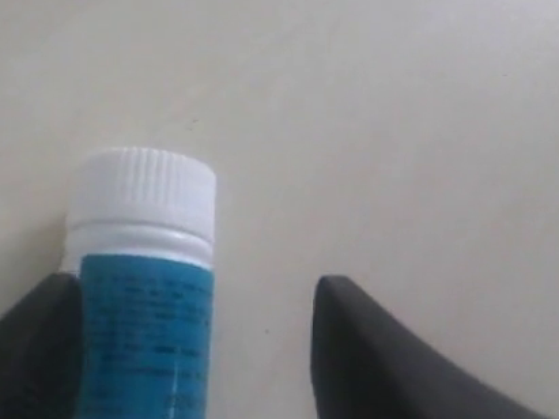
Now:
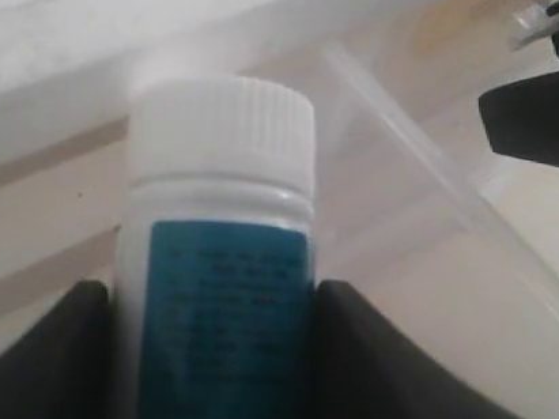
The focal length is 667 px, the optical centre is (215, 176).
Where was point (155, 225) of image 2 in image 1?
moved
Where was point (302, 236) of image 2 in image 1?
moved
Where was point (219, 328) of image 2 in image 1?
moved
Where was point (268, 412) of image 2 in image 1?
moved
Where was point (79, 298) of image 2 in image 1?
on the gripper
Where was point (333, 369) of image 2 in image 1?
on the gripper
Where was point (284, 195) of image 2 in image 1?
moved
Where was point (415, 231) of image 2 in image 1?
out of view
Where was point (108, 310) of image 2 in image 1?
on the gripper
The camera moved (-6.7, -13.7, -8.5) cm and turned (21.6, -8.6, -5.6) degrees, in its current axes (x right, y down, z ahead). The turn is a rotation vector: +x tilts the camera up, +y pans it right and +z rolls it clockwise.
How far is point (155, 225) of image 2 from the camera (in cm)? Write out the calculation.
Match in image 1: it moved, so can't triangulate
Depth by eye ≈ 10.8 cm
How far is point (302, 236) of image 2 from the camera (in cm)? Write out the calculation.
Match in image 1: it moved, so can't triangulate
Depth by eye ≈ 11.1 cm
